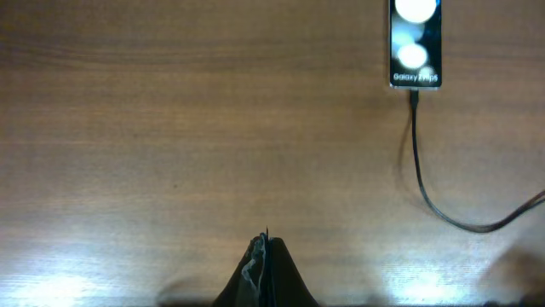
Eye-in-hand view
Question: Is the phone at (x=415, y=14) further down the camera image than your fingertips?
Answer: no

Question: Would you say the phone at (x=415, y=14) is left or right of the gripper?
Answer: right

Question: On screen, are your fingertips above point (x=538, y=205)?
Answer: no

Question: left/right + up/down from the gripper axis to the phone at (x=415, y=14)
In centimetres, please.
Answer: 19.5 centimetres right, then 7.9 centimetres up

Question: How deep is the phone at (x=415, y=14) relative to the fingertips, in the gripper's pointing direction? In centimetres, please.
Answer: approximately 35.2 centimetres

